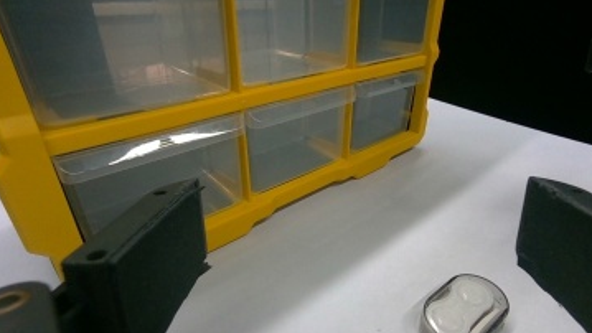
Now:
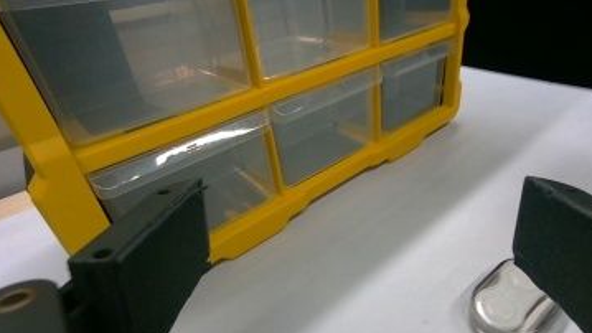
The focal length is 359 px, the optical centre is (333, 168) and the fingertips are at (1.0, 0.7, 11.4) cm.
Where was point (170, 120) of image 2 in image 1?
[145, 112]
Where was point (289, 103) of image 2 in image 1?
[265, 110]
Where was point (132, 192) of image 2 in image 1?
[97, 180]
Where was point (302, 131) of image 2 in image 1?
[274, 140]
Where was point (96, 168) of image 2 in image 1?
[63, 152]
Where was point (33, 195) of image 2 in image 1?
out of view
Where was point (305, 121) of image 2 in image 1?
[278, 131]
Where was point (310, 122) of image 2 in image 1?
[282, 133]
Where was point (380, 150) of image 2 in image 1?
[347, 167]
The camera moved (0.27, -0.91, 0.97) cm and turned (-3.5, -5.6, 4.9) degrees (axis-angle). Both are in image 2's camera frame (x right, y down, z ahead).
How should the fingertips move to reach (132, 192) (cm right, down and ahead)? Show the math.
In image 1: (97, 180)
Lens distortion: small
Corrected for the turn = (97, 180) rotated by (3.5, 5.6, -4.9) degrees = (146, 176)
Shift in y = 176 - 192 = -16 px
Pixels from centre = 176 - 168 = 8 px
Depth = (focal length × move down - pixels from centre × move ahead) / shift = (359 × (-0.91) - 8 × 0.97) / (-16) = (-326.69 - 7.76) / (-16) = -334.45 / (-16) = 20.9 cm
Right of the camera = (x - centre x) × depth / focal length = (132 - 333) × 20.9 / 359 = -11.7 cm
Down from the camera = (y - centre y) × depth / focal length = (192 - 168) × 20.9 / 359 = 1.4 cm
From the fingertips = (right, down, depth) - fingertips = (-11.7, 1.4, 20.9) - (1.0, 0.7, 11.4) = (-12.7, 0.7, 9.5) cm
Between the fingers? no
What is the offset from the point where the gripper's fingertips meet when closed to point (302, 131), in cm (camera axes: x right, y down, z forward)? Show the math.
In image 1: (274, 140)
Lens distortion: small
Corrected for the turn = (274, 140) rotated by (3.5, 5.6, -4.9) degrees = (306, 122)
Shift in y = 122 - 131 = -9 px, too small to triangulate
Depth ≈ 30.2 cm
Right of the camera = (x - centre x) × depth / focal length = (302 - 333) × 30.2 / 359 = -2.6 cm
Down from the camera = (y - centre y) × depth / focal length = (131 - 168) × 30.2 / 359 = -3.1 cm
From the fingertips = (right, down, depth) - fingertips = (-2.6, -3.1, 30.2) - (1.0, 0.7, 11.4) = (-3.6, -3.8, 18.8) cm
Between the fingers? no
